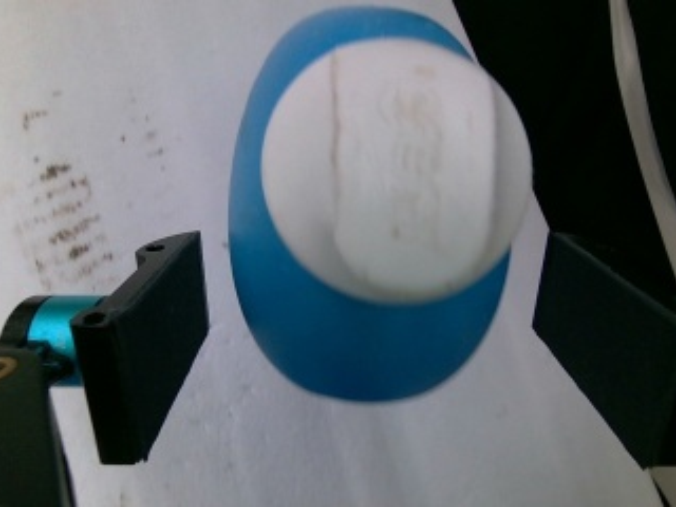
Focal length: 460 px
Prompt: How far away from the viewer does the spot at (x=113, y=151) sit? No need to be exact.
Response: ~24 centimeters.

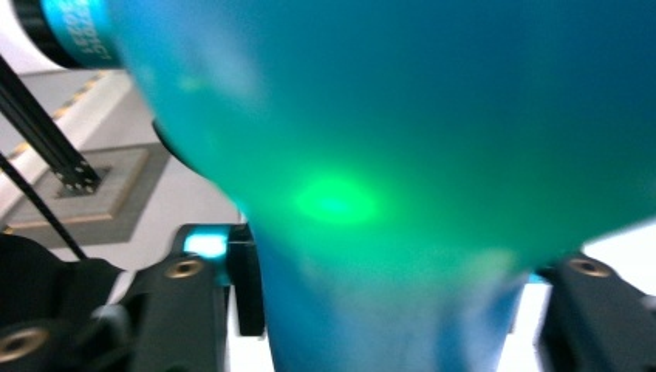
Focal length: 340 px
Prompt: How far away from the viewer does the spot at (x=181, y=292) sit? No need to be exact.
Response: ~6 centimeters.

